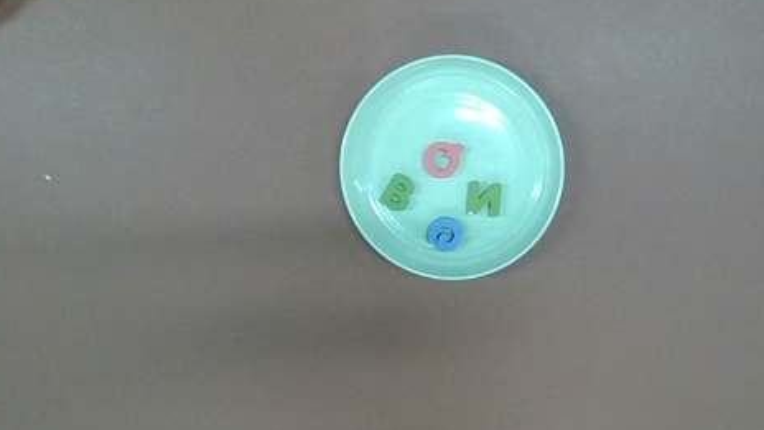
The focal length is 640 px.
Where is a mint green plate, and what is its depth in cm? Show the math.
Pixel: (451, 154)
Edge pixels: (451, 55), (451, 279)
Apparent span = 279 - 55 = 224 px
True span ≈ 19.8 cm
Distance = focal length × true span / apparent span = 640 × 19.8 / 224 = 56.6 cm
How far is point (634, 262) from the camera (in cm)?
59.4
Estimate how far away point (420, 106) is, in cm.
57.2
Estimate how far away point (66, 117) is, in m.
0.59
